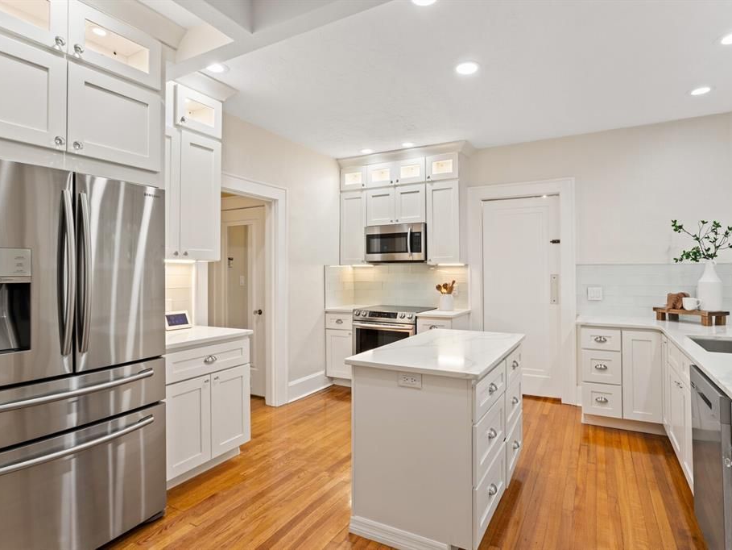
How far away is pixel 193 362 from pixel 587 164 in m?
3.98

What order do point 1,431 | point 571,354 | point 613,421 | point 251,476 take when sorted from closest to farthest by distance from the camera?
1. point 1,431
2. point 251,476
3. point 613,421
4. point 571,354

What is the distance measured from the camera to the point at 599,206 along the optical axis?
4014 mm

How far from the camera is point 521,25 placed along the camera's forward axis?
226 cm

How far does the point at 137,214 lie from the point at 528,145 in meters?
3.81

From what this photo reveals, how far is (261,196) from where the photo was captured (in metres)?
3.91

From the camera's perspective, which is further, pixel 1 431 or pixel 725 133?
pixel 725 133

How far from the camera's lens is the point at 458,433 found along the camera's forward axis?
179 cm

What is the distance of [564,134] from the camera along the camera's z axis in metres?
4.08

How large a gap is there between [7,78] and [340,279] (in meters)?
3.67

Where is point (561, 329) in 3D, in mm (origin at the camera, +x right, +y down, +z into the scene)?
(2022, 561, 4166)

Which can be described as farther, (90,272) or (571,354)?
(571,354)

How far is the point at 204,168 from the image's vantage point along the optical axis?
3.06 meters

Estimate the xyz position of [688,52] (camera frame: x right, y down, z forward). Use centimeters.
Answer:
(202, -139, 250)

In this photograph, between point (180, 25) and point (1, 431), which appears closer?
point (1, 431)

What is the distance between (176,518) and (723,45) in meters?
4.20

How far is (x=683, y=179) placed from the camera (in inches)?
144

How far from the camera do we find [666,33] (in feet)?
7.55

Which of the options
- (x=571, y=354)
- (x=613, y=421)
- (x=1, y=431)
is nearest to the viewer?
(x=1, y=431)

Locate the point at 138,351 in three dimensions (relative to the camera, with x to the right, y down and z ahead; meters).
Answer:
(-1.18, 0.40, 2.18)

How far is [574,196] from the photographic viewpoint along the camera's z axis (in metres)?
4.11

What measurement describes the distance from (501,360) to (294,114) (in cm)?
271

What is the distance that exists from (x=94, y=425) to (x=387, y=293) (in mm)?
3636
